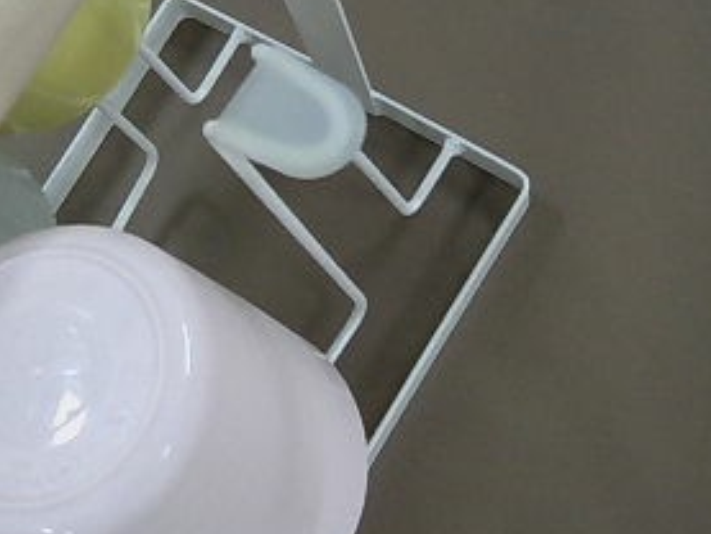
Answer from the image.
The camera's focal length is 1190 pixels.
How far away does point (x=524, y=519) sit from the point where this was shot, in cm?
About 33.4 cm.

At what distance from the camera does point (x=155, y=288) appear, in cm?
About 19.8 cm.

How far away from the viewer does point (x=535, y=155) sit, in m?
About 0.360 m.

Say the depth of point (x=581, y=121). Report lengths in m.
About 0.361 m.

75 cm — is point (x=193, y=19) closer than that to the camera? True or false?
True.

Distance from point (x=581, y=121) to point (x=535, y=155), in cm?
About 1.7 cm.

